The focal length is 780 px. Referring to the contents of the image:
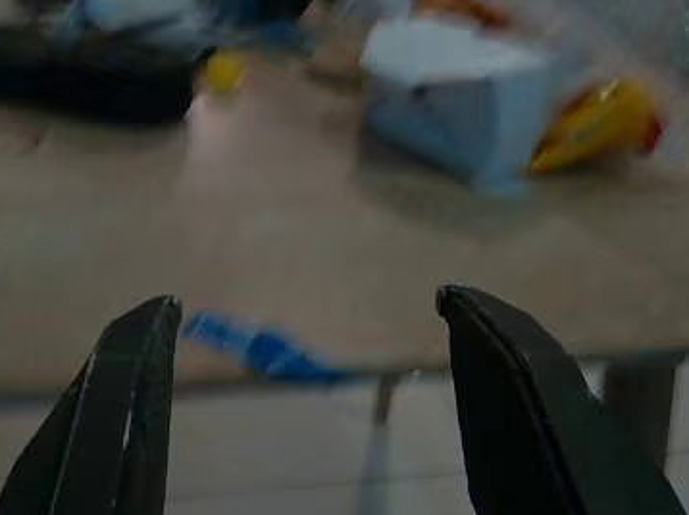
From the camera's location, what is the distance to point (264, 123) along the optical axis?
493 millimetres

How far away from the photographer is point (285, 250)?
0.363 metres

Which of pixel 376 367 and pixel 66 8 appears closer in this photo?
pixel 376 367

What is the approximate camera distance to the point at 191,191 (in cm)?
39.9

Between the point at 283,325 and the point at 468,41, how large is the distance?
0.228 m

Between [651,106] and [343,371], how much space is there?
28.8 centimetres

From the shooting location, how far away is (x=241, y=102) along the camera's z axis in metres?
0.518

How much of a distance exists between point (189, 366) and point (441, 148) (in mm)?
240

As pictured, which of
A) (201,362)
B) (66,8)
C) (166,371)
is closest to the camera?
(166,371)

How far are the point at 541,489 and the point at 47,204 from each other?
33.2 cm

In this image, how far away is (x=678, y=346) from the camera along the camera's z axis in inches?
13.60

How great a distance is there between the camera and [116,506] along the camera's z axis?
7.1 centimetres

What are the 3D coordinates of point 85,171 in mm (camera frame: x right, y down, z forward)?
(-136, -45, 402)

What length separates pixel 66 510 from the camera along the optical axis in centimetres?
6.9

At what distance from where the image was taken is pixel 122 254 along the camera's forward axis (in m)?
0.339

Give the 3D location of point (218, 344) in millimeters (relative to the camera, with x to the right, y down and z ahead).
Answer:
(-48, 33, 298)

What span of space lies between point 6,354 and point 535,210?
282 mm

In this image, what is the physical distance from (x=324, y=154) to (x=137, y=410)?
0.389 m

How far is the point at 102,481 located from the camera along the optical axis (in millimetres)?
72

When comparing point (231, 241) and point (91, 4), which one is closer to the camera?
point (231, 241)

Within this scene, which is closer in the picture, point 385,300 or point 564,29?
point 385,300

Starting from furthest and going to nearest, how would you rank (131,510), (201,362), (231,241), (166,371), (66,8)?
(66,8) > (231,241) > (201,362) > (166,371) > (131,510)

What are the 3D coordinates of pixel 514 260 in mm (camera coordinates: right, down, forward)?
(80, 1, 385)
